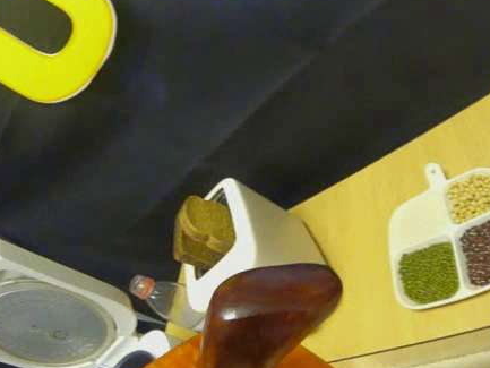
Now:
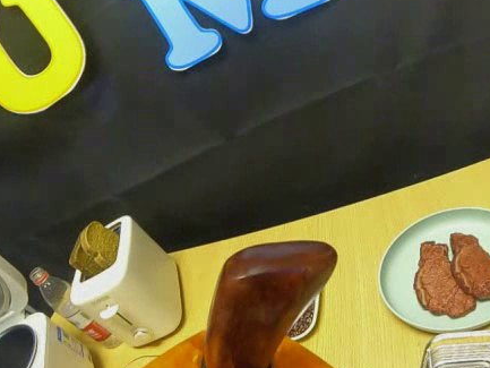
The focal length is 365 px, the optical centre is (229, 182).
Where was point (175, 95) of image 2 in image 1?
[237, 21]
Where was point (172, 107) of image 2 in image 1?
[236, 35]
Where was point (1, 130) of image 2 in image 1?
[45, 129]
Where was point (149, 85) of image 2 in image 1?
[201, 19]
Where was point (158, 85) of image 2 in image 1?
[212, 15]
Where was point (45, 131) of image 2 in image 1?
[95, 113]
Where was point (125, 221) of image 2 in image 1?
[227, 185]
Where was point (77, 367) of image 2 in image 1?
out of view
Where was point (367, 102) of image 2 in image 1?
out of view
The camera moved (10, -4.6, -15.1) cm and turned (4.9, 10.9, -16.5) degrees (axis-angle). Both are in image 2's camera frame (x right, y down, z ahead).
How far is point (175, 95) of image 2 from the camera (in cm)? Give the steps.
In image 1: (237, 21)
Lens distortion: too large to triangulate
Depth: about 69.9 cm
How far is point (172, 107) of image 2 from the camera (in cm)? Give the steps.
In image 1: (236, 35)
Lens distortion: too large to triangulate
Depth: about 71.2 cm
